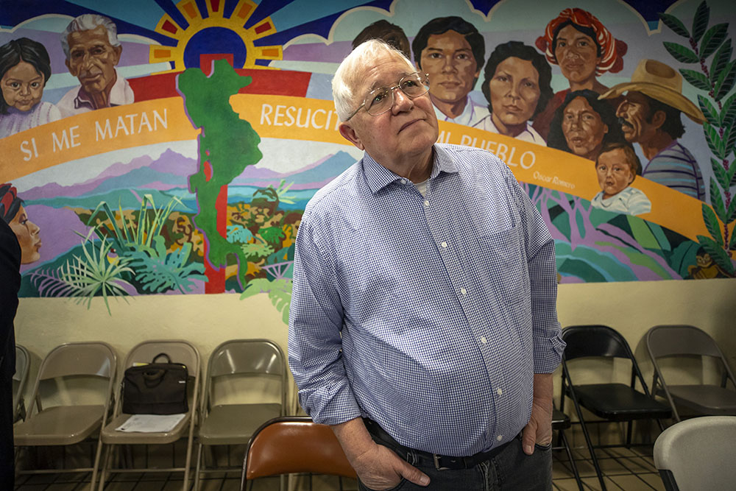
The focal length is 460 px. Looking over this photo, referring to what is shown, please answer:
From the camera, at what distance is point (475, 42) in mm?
3074

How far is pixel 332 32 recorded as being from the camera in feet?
9.96

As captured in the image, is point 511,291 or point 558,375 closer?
point 511,291

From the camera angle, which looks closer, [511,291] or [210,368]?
[511,291]

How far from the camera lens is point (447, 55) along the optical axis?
307 centimetres

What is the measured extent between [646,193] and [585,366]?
1.29 metres

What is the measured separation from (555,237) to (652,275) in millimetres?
768

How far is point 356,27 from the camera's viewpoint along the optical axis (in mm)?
3037

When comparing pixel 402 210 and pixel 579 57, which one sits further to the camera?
pixel 579 57

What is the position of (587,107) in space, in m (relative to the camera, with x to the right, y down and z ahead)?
(1.52, -0.95, 3.15)

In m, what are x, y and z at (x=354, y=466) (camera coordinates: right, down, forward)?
(-0.04, 0.61, 1.26)

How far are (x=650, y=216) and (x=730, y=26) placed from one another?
4.70 ft

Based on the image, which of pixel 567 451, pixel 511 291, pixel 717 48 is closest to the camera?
pixel 511 291

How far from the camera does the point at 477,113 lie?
3.12 metres

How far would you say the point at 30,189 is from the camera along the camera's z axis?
3043 mm

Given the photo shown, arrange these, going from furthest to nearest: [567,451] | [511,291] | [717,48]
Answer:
[717,48]
[567,451]
[511,291]

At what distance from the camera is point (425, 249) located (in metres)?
1.22

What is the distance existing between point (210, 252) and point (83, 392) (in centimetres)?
128

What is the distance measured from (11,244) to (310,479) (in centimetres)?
214

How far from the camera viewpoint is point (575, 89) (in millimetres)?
3141

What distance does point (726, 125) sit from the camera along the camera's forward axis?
323 centimetres

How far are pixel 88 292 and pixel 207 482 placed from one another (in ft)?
4.86

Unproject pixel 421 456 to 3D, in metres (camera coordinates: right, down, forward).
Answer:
(0.14, 0.56, 1.21)
